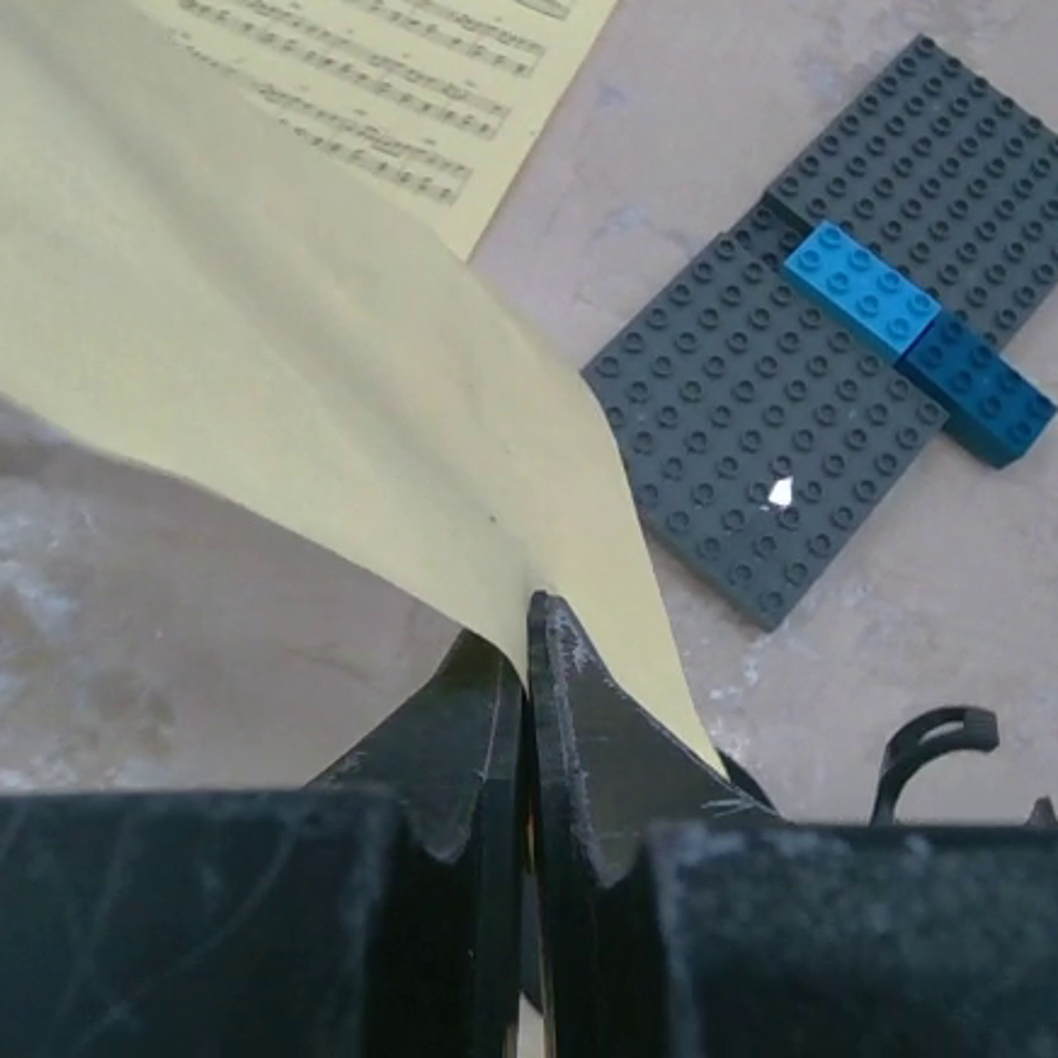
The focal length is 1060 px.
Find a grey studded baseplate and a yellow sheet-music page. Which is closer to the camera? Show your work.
Grey studded baseplate: pixel (755, 401), depth: about 44.1 cm
Yellow sheet-music page: pixel (399, 13), depth: about 51.3 cm
Compare the depths: 44.1 < 51.3
Answer: grey studded baseplate
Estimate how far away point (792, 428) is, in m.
0.438
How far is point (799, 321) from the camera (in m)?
0.455
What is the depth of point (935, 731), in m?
0.422
